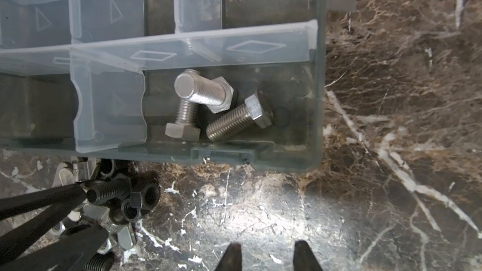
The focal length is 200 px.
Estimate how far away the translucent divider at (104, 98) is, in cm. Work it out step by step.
Physical size ≈ 4.7 cm
Edges: (78, 100), (142, 96)
Size in the image = √((142 - 78)² + (100 - 96)²) = 64 px
Depth = focal length · physical size / size in the image = 200 · 4.7 / 64 = 14.7 cm
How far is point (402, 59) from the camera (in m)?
0.136
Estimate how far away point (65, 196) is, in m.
0.146
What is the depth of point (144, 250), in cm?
19.4
